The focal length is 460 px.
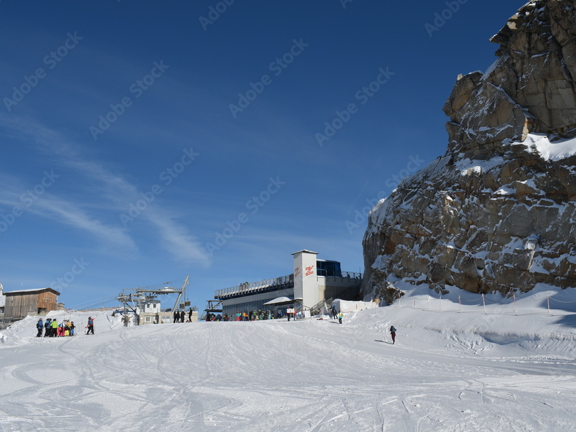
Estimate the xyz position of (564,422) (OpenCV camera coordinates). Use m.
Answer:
(5.53, 4.13, 8.87)

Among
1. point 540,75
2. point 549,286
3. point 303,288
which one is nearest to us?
point 549,286

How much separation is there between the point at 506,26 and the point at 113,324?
4538 cm

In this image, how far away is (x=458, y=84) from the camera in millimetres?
46008

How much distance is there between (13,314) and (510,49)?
60825mm

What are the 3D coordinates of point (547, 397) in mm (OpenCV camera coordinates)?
(6653, 4647, 11423)

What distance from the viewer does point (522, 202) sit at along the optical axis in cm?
3659

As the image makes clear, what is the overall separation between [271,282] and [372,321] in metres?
29.4

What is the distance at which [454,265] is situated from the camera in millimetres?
39906

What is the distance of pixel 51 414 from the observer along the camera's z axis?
1093cm

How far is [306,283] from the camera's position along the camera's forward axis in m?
54.3

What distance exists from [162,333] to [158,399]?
1759 centimetres

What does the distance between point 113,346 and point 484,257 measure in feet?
95.4

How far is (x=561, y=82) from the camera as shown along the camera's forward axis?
37.1 m

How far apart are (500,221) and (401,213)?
448 inches

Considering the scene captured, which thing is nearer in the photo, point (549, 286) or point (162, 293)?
point (549, 286)

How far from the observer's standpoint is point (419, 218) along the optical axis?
148 ft

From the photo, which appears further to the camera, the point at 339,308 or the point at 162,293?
the point at 162,293

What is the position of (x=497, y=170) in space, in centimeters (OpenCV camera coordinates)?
(1826, -393, 3888)

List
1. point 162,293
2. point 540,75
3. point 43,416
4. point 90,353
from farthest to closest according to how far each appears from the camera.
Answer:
point 162,293 > point 540,75 > point 90,353 > point 43,416

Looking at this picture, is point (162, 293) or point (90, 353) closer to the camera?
point (90, 353)

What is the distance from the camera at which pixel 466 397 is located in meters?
11.9

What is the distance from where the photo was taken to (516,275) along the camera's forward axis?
114 feet
